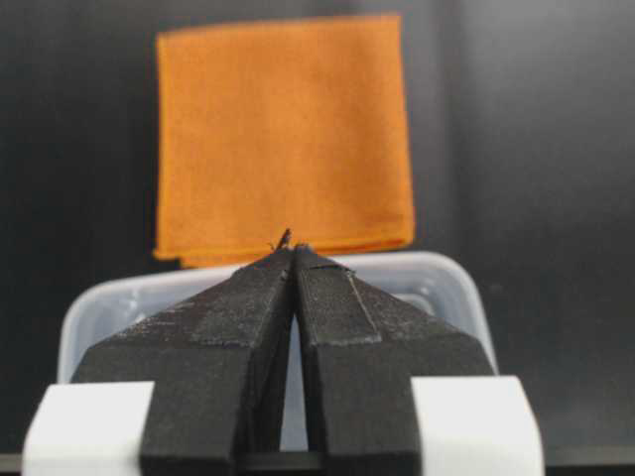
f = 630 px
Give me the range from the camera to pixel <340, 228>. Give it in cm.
Roughly 34.5 cm from the viewpoint.
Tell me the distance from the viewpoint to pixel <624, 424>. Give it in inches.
Pixel <624, 424> sits about 12.9 in away.
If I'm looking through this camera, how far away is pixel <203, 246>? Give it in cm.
35.0 cm.
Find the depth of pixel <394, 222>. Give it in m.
That's 0.346 m.
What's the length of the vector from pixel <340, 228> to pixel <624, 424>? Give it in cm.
About 18.1 cm, straight-line.
